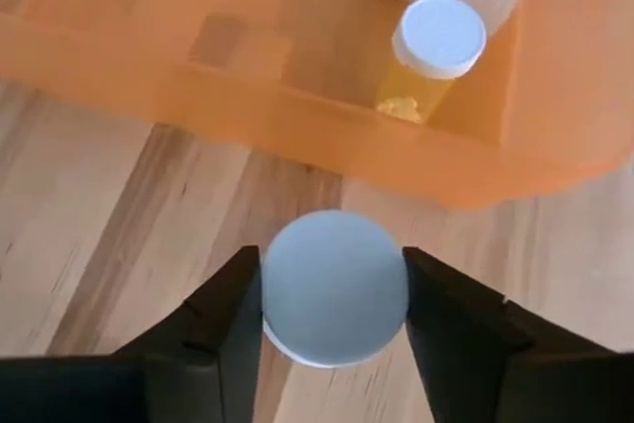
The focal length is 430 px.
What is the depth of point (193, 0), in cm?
20.4
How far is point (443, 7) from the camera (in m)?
0.132
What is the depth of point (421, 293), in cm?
8.7
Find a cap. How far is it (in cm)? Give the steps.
Pixel: (440, 32)
Edge pixels: (402, 17), (479, 56)
Size in pixels = √((479 - 402)² + (56 - 17)²) = 86 px
Real size ≈ 2.6 cm
Distance from the camera = focal length × real size / size in pixels = 430 × 2.6 / 86 = 13.0 cm
